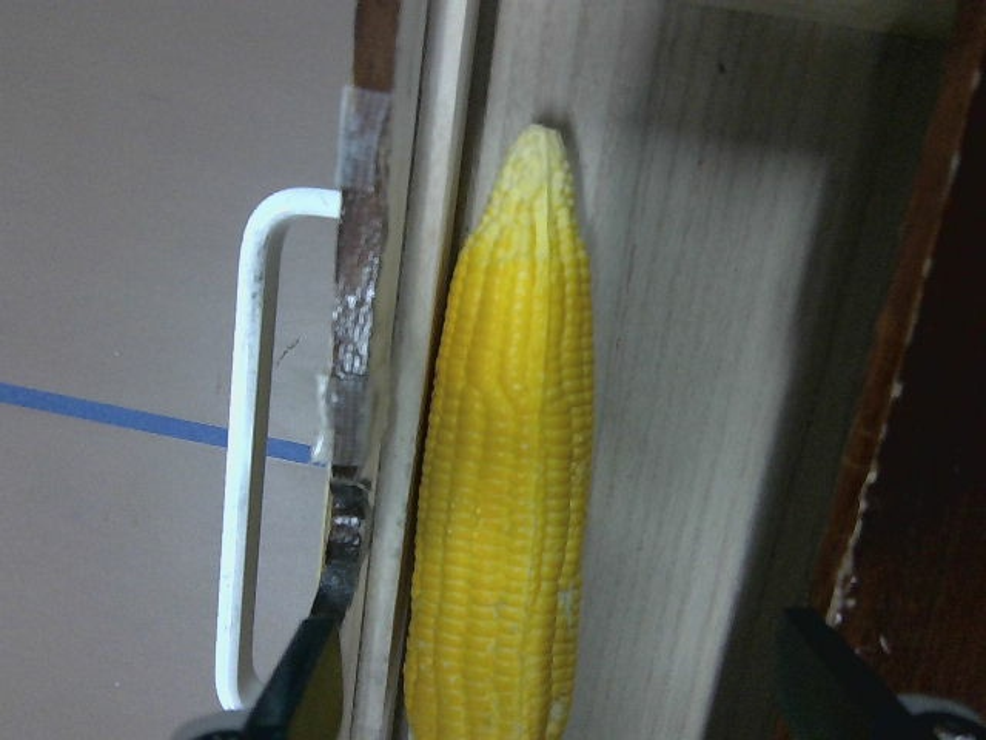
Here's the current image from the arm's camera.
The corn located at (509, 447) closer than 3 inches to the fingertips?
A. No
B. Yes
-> B.
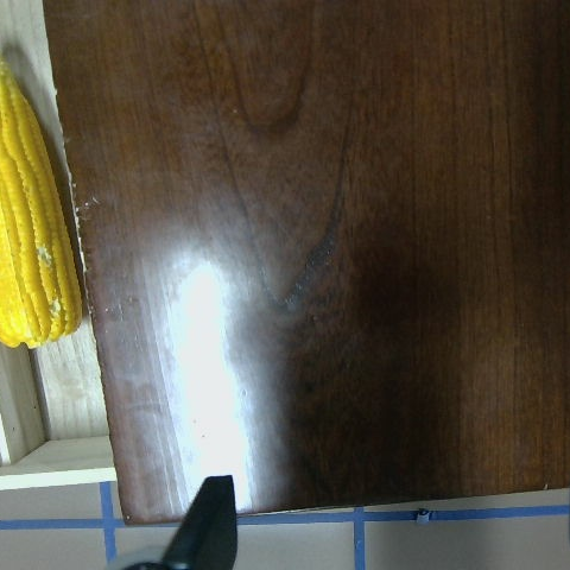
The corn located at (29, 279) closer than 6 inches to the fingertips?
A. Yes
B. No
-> B.
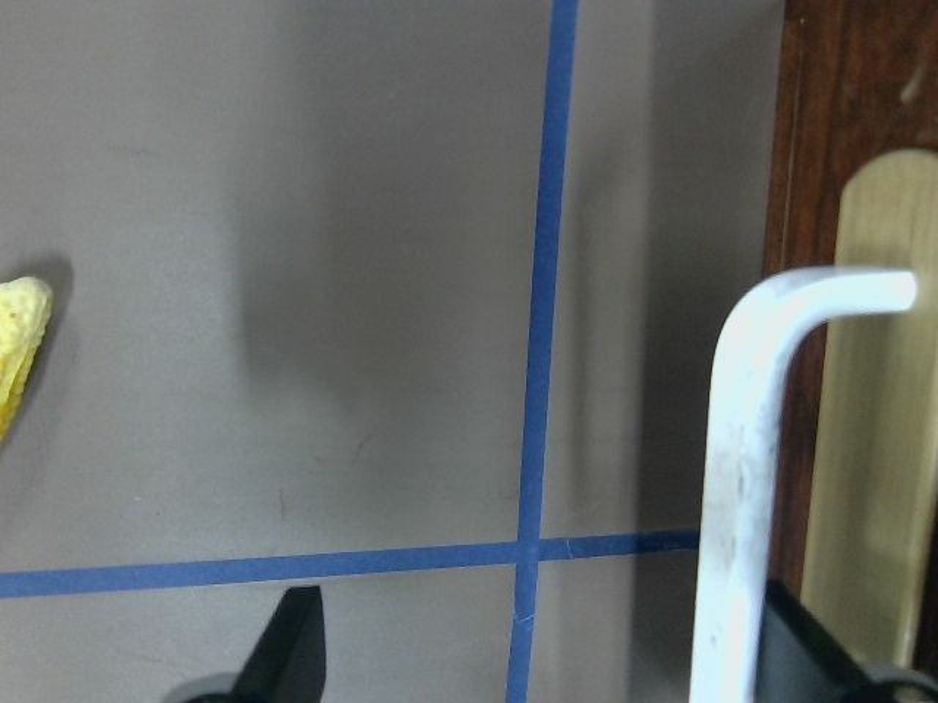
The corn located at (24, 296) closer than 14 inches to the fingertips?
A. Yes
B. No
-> A.
